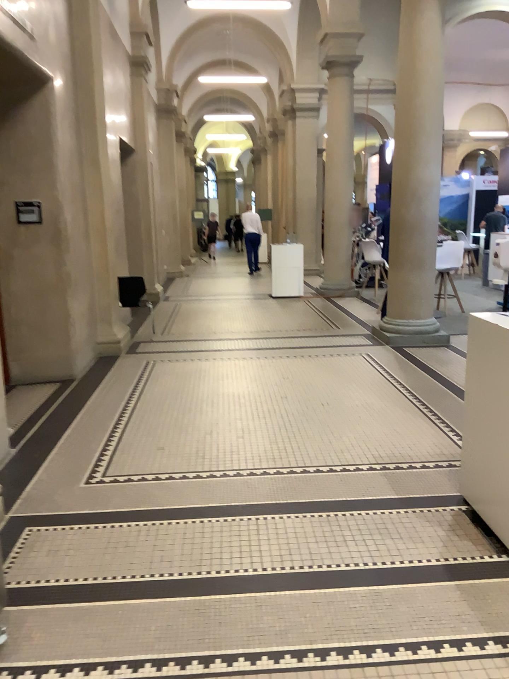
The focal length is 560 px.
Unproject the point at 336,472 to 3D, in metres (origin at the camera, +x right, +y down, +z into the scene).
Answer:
(0.49, 0.82, 3.28)

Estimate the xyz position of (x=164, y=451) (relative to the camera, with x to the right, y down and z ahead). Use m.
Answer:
(-0.57, 0.76, 3.61)

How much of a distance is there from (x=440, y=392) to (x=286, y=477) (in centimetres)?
184

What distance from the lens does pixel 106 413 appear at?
4.26 m

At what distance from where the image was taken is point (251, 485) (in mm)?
3141

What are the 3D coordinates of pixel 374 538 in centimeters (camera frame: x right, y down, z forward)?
(56, 95, 260)

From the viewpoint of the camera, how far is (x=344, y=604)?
2158 millimetres

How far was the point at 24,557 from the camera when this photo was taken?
250 centimetres

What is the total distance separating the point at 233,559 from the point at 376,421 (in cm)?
187

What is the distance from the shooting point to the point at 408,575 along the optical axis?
231 centimetres

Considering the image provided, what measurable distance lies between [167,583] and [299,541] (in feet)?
2.09

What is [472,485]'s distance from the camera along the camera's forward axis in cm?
281

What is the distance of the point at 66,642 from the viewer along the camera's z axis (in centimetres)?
200

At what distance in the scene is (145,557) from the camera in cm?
249

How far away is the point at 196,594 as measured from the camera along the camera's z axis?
2.25 metres

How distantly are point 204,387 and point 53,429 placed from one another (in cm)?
134

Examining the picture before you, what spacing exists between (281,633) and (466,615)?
699 mm
